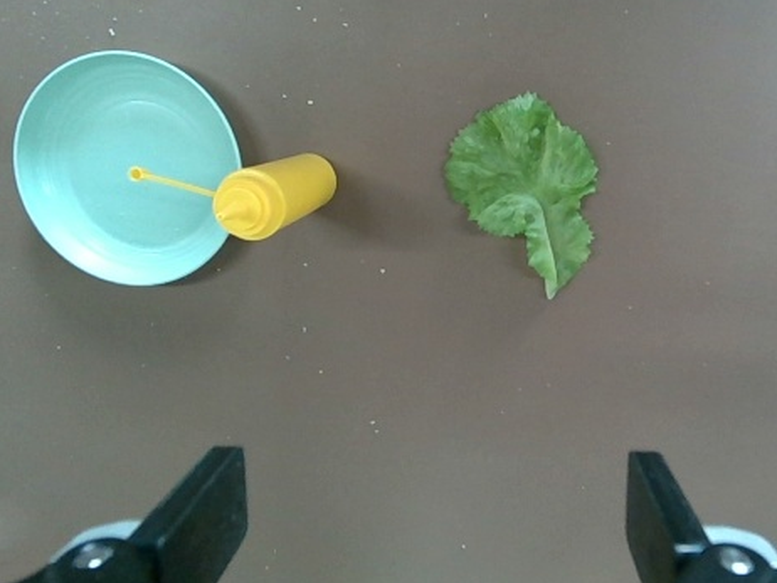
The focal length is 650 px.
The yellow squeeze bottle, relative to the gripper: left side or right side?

Left.

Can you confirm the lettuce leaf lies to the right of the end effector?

Yes.

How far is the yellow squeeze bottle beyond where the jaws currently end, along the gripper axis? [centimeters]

26.0 centimeters.

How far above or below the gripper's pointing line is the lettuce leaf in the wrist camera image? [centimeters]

Up: 6.6 centimeters.

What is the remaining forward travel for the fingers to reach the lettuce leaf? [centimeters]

39.0 centimeters.

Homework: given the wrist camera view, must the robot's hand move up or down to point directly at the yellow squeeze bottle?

Up.

